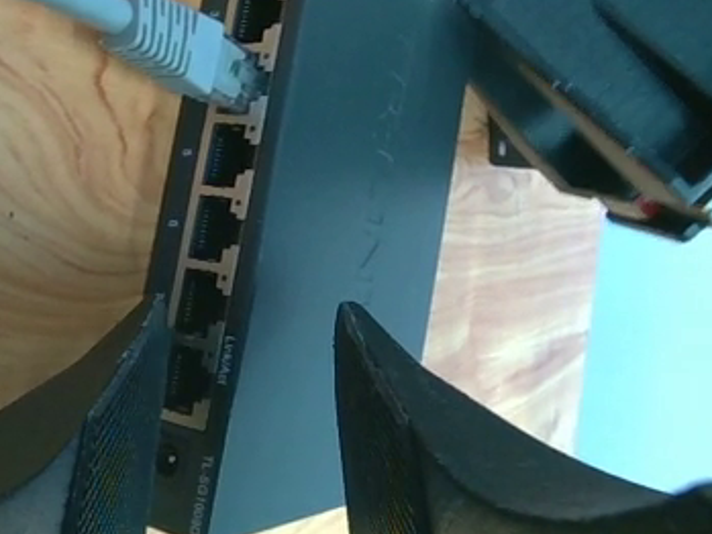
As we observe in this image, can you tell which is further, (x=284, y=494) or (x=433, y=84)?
(x=433, y=84)

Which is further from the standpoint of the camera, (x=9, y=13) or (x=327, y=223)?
(x=327, y=223)

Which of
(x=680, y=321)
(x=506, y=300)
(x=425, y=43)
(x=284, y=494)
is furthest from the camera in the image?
(x=680, y=321)

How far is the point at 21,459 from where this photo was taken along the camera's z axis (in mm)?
75

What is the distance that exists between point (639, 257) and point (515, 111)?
0.473 metres

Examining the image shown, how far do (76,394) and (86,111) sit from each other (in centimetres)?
5.9

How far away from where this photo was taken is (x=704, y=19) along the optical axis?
208mm

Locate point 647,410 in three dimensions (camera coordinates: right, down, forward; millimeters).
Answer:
(244, 121, 716)

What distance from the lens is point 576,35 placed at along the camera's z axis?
206mm

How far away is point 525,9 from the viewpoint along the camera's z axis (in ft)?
0.668

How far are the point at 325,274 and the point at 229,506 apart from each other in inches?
2.03

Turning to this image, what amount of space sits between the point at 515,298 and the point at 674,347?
0.320 metres

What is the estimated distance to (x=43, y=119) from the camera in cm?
12.5

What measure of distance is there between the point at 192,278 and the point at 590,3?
0.126m

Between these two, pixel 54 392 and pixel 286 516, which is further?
pixel 286 516

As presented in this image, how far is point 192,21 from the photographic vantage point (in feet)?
0.432

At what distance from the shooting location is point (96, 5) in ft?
0.374

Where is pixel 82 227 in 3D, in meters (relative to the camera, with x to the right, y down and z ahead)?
(-0.049, -0.007, 0.137)

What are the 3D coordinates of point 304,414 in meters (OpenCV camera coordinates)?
(-0.011, 0.031, 0.170)

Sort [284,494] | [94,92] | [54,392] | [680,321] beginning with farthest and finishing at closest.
[680,321], [284,494], [94,92], [54,392]

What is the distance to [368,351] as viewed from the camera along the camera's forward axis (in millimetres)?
120

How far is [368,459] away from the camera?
0.108 meters
